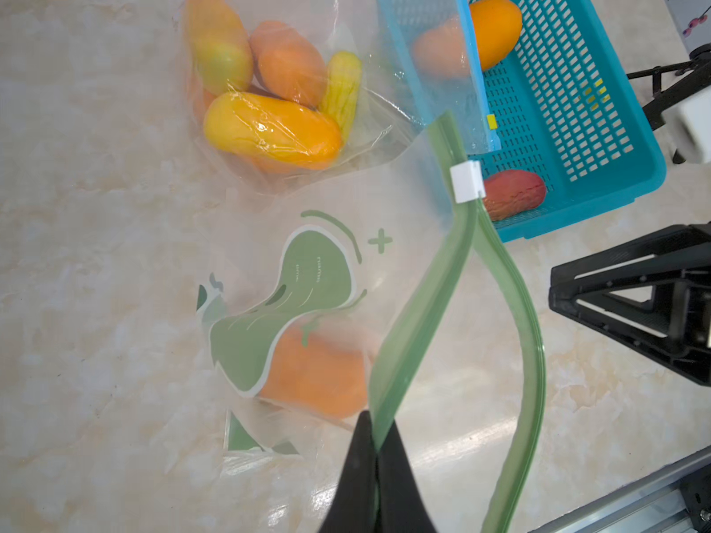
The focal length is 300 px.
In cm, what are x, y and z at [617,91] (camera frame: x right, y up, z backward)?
(30.5, 19.0, -32.1)

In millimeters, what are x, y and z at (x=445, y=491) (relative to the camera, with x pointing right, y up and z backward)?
(100, -232, -327)

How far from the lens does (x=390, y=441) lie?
0.080 meters

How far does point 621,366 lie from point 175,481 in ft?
1.749

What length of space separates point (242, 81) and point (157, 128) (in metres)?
0.173

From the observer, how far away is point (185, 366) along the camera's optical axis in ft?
1.069

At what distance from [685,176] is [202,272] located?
0.714m

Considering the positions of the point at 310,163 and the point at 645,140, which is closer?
the point at 310,163

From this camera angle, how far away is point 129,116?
36.3cm

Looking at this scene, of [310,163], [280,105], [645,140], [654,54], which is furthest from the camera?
[654,54]

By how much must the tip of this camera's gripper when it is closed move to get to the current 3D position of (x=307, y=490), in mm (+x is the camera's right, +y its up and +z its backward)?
(-55, -167, -220)

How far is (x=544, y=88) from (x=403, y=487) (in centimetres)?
50.3

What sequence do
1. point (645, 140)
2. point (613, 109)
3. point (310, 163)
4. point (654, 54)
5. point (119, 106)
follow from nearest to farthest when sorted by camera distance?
1. point (310, 163)
2. point (645, 140)
3. point (613, 109)
4. point (119, 106)
5. point (654, 54)

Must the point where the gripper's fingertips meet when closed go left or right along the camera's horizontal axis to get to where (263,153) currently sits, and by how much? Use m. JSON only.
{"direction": "left", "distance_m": 0.085}

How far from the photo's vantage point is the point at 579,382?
1.189ft

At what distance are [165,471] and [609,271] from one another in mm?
407

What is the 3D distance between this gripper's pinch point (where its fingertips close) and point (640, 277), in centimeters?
17.2

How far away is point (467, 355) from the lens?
13.95 inches

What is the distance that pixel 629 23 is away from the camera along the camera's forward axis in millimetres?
476

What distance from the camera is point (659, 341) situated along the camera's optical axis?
155 millimetres

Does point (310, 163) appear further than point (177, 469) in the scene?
No

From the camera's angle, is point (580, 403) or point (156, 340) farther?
point (580, 403)

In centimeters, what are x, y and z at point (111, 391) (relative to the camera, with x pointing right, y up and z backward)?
(-23.9, -11.6, -31.7)

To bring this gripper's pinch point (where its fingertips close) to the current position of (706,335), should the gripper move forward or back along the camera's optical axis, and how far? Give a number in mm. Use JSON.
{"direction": "forward", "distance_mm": 31}

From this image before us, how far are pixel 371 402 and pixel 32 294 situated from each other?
399 mm

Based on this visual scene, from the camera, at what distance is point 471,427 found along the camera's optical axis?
0.340 metres

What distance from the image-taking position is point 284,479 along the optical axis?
0.316 metres
